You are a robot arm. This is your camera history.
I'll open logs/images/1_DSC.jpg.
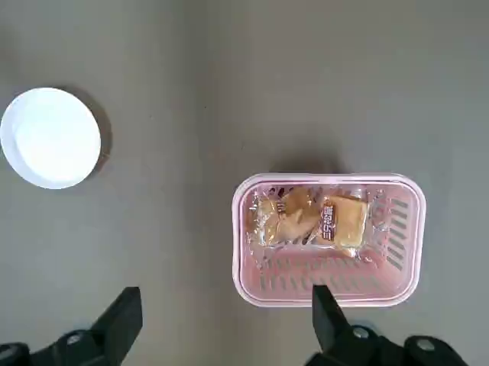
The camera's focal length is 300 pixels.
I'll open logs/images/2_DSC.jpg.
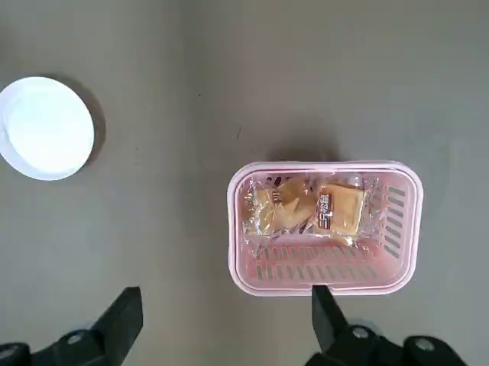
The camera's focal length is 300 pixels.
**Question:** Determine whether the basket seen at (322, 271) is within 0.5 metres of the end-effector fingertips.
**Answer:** yes

